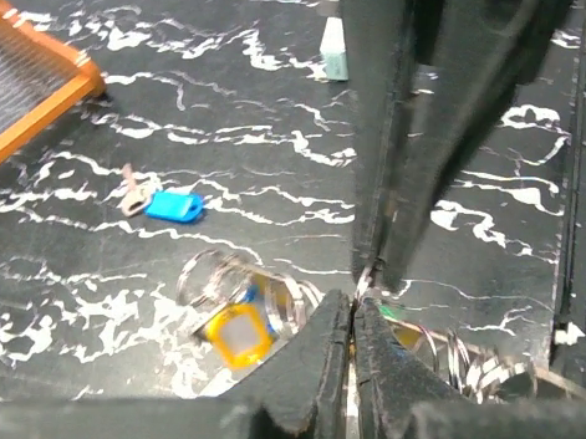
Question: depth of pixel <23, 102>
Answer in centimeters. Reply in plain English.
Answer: Pixel <23, 102> appears at a camera distance of 49.5 cm.

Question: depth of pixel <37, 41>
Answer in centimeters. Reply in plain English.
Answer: Pixel <37, 41> appears at a camera distance of 49.2 cm.

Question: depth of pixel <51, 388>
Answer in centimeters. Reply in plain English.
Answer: Pixel <51, 388> appears at a camera distance of 34.6 cm.

